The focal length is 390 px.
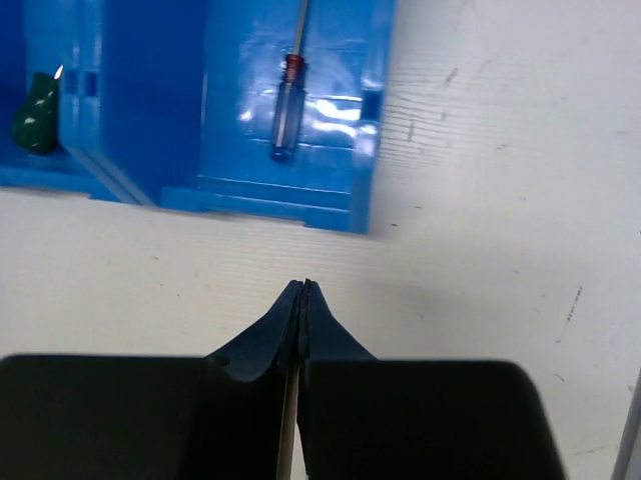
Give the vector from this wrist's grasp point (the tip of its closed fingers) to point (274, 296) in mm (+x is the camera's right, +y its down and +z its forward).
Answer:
(-31, 24, 167)

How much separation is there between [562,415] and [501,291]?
0.110m

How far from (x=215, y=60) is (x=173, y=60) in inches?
1.71

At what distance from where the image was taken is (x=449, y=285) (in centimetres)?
29.3

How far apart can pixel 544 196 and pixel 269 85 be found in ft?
0.693

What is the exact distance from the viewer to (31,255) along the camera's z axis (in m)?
0.345

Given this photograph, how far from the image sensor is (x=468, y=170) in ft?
0.911

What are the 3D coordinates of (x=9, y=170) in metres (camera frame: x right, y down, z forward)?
(-0.220, -0.053, 0.274)

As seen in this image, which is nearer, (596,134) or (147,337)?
(596,134)

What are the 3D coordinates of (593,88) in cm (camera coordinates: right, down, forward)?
(18.0, -10.4, 25.7)

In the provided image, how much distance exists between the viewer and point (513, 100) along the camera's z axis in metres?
0.265

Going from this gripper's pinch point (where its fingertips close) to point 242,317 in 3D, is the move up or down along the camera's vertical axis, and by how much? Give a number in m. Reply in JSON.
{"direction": "down", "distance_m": 0.043}

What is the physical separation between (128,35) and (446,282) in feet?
0.843

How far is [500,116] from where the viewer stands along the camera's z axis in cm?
26.8

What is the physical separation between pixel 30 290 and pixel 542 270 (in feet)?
1.411

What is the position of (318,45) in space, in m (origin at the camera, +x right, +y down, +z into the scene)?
(-0.001, -0.142, 0.275)

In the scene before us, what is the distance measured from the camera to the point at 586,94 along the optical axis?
0.258 meters

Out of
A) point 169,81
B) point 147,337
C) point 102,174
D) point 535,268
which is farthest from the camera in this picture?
point 147,337

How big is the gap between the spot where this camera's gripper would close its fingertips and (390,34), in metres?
0.115

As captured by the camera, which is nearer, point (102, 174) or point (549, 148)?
point (102, 174)

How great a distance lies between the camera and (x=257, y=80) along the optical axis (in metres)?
0.286

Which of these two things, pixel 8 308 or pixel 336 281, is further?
pixel 8 308

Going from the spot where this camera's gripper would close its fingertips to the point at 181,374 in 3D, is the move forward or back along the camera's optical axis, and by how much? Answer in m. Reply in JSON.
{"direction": "back", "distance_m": 0.116}

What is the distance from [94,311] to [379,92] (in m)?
0.312

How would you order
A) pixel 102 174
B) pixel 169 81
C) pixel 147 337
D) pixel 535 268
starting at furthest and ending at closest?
pixel 147 337 > pixel 535 268 > pixel 169 81 > pixel 102 174

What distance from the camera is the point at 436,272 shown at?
0.293m

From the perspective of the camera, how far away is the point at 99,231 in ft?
1.086
